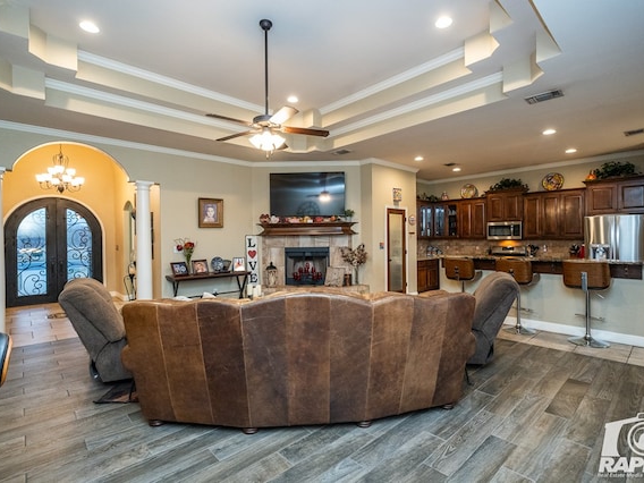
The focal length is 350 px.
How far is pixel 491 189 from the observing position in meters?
8.02

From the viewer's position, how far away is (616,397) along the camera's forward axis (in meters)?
2.98

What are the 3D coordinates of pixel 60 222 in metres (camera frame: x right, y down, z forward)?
(-5.78, -0.42, 7.84)

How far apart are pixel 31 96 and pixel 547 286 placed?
6929mm

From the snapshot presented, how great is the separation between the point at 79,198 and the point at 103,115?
4602mm

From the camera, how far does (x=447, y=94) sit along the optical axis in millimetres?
4252

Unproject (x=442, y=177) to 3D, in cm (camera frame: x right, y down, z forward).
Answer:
(316, -168, 900)

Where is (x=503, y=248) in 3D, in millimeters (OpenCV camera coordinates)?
(4299, 172, 8094)

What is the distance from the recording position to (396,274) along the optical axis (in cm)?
717

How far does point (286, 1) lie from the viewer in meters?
2.95

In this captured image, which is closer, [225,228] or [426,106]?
[426,106]

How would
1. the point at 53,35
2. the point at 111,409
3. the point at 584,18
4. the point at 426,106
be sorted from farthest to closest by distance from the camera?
the point at 426,106 → the point at 53,35 → the point at 111,409 → the point at 584,18

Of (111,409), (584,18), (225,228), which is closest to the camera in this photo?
(584,18)

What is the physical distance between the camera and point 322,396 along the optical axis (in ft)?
8.12

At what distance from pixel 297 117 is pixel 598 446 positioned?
16.8 ft

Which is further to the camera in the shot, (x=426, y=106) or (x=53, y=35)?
(x=426, y=106)

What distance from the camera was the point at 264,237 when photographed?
23.0 feet

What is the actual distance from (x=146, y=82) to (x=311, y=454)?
4.49 metres

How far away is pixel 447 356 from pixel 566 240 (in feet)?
20.5

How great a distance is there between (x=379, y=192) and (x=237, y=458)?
5376 millimetres

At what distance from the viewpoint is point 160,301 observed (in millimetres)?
2507

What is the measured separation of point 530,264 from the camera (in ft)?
16.1

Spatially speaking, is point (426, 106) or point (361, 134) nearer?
point (426, 106)
